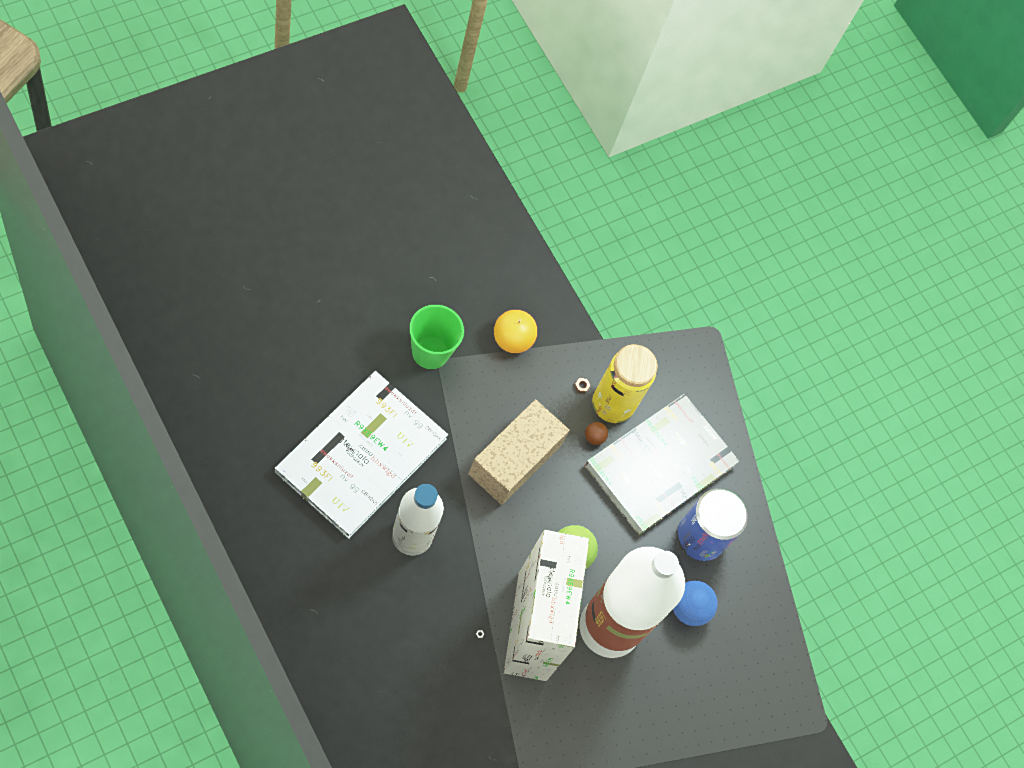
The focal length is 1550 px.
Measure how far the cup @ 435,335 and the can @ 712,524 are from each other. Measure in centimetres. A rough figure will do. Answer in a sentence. As the crow flies, the cup @ 435,335 to the can @ 712,524 is 49 centimeters.
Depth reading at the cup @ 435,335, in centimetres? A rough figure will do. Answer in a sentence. The camera is separated from the cup @ 435,335 by 228 centimeters.
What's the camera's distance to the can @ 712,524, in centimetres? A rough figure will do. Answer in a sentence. Looking through the camera, the can @ 712,524 is about 212 centimeters away.
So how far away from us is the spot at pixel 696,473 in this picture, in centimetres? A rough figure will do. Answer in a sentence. Measured from the camera, the spot at pixel 696,473 is 224 centimeters away.
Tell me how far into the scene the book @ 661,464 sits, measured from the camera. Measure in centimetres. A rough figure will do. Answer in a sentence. The book @ 661,464 is at a depth of 224 centimeters.
